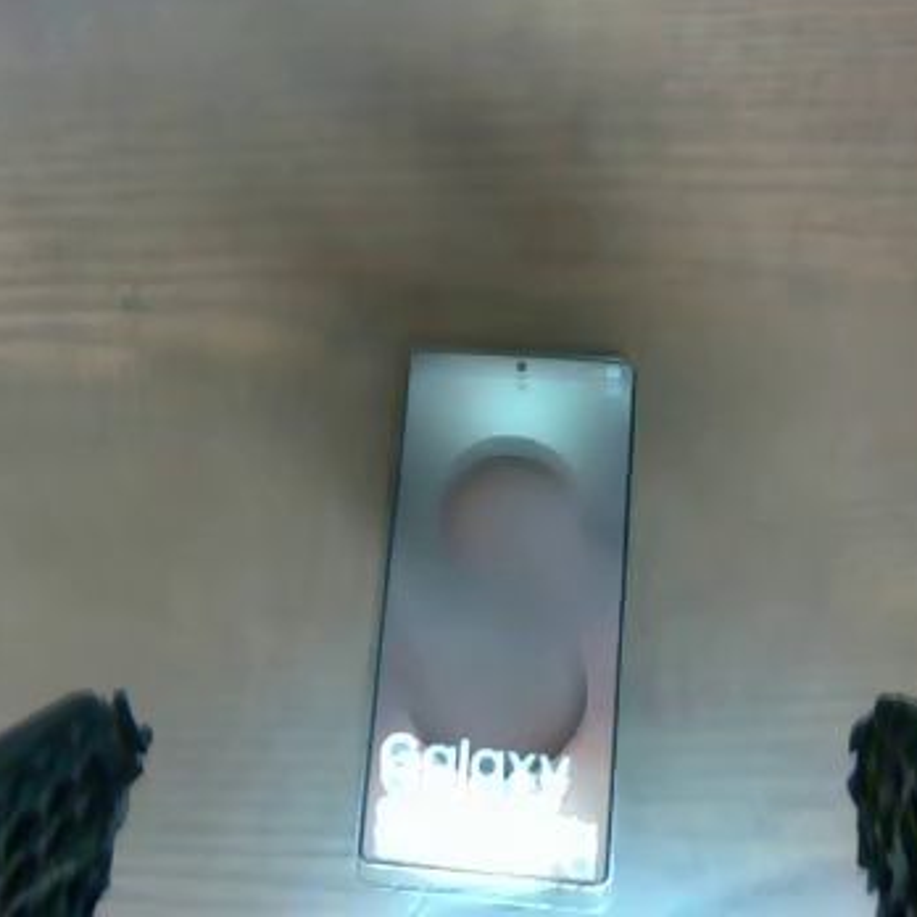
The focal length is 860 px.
the phone at (499, 602) distance along gripper axis: 6 in
